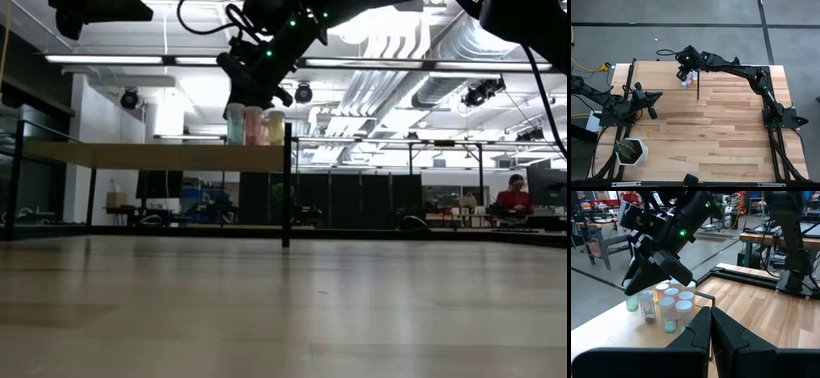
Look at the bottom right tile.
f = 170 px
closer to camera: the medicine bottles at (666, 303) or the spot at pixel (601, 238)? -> medicine bottles at (666, 303)
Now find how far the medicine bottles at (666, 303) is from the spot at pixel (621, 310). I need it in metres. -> 0.145
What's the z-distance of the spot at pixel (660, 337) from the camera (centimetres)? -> 28.7
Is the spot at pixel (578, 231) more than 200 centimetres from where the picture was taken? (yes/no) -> Yes
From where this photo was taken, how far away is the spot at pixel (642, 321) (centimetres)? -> 32.5
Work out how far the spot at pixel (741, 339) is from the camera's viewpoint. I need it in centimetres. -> 6.4
